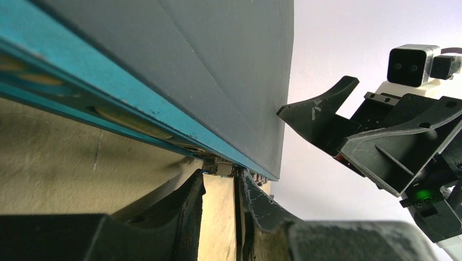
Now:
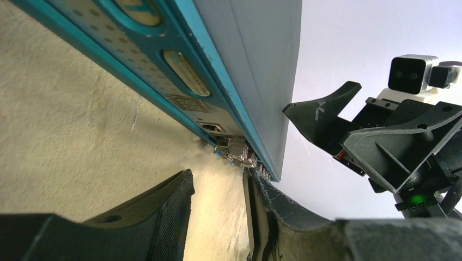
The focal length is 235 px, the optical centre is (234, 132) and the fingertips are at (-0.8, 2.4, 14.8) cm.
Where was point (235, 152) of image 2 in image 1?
[223, 171]
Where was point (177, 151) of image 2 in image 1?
[158, 177]
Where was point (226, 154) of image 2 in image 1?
[214, 172]
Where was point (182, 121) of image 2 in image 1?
[159, 145]
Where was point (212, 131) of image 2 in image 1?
[195, 151]
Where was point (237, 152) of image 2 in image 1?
[225, 171]
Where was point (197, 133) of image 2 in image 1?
[180, 152]
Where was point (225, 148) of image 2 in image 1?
[212, 165]
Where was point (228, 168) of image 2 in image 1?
[220, 178]
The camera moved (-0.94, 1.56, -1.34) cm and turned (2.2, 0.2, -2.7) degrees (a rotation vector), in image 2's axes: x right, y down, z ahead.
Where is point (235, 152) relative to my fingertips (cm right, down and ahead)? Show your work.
In image 1: (223, 171)
Lens distortion: small
With the camera's turn undone = (223, 171) rotated by (-2.2, -0.2, 2.7) degrees = (220, 180)
Shift in y = 180 - 152 = 28 px
Pixels from centre = 180 - 132 = 48 px
Depth = (focal length × move down - pixels from centre × move ahead) / shift = (235 × 1.56 - 48 × (-1.34)) / 28 = (366.6 - (-64.32)) / 28 = 430.92 / 28 = 15.4 cm
Right of the camera = (x - centre x) × depth / focal length = (235 - 234) × 15.4 / 235 = 0.1 cm
Down from the camera = (y - centre y) × depth / focal length = (152 - 132) × 15.4 / 235 = 1.3 cm
Offset = (right, down, depth) - fingertips = (0.1, 1.3, 15.4) - (-0.8, 2.4, 14.8) = (0.9, -1.1, 0.6) cm
Would the fingertips close on that exact spot? maybe
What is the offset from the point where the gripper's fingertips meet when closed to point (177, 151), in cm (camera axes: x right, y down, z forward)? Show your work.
In image 1: (158, 177)
Lens distortion: small
With the camera's turn undone = (158, 177) rotated by (-2.2, -0.2, 2.7) degrees = (154, 183)
Shift in y = 183 - 151 = 32 px
Pixels from centre = 183 - 132 = 51 px
Depth = (focal length × move down - pixels from centre × move ahead) / shift = (235 × 1.56 - 51 × (-1.34)) / 32 = (366.6 - (-68.34)) / 32 = 434.94 / 32 = 13.6 cm
Right of the camera = (x - centre x) × depth / focal length = (177 - 234) × 13.6 / 235 = -3.3 cm
Down from the camera = (y - centre y) × depth / focal length = (151 - 132) × 13.6 / 235 = 1.1 cm
Offset = (right, down, depth) - fingertips = (-3.3, 1.1, 13.6) - (-0.8, 2.4, 14.8) = (-2.5, -1.3, -1.2) cm
Would the fingertips close on that exact spot? maybe
